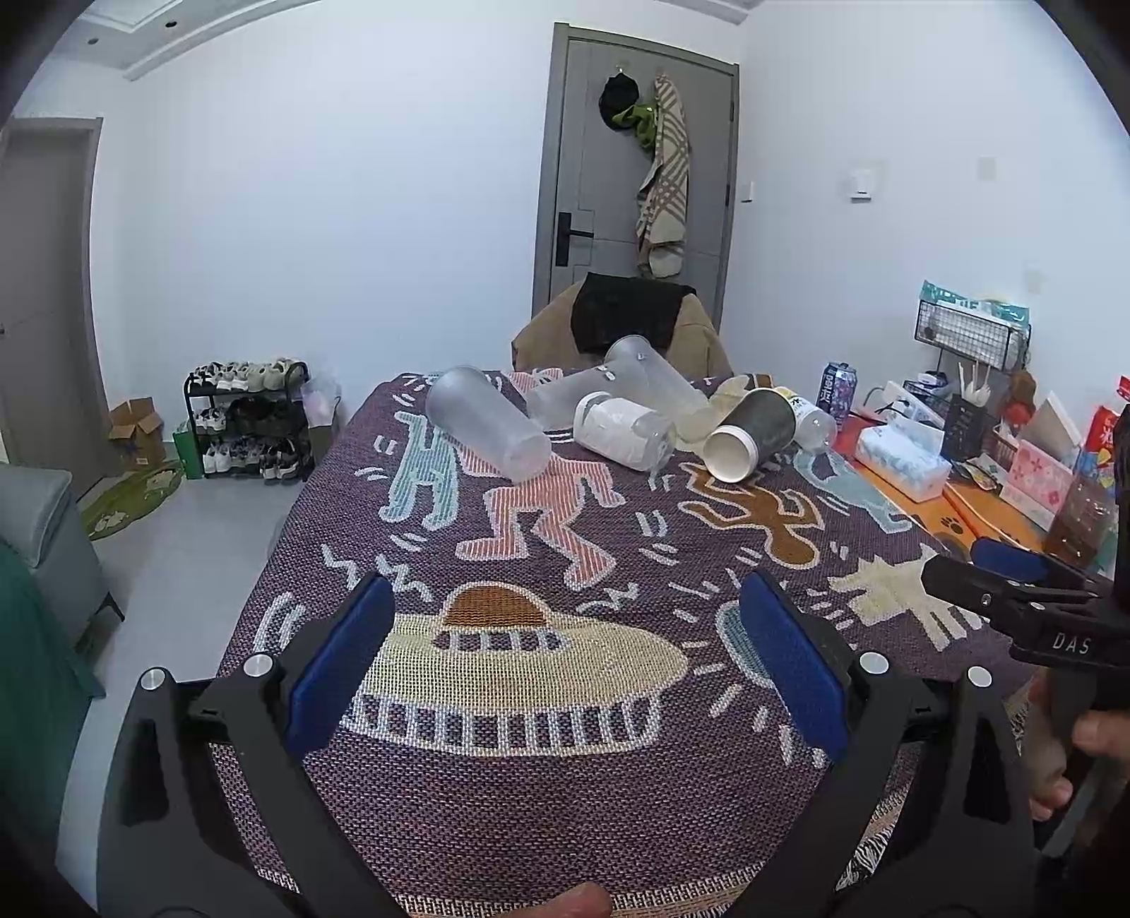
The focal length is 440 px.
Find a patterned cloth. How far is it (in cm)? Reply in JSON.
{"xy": [566, 709], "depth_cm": 21.8}
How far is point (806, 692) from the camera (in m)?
0.072
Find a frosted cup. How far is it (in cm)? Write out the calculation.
Position in the image: (465, 406)
Edges: (468, 448), (512, 402)
Span in the image = √((512 − 468)² + (448 − 402)²) = 64 px
Physical span ≈ 6.9 cm
Depth = focal length × physical span / span in the image = 440 × 6.9 / 64 = 47.4 cm
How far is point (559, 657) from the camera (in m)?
0.249
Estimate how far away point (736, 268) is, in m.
1.776
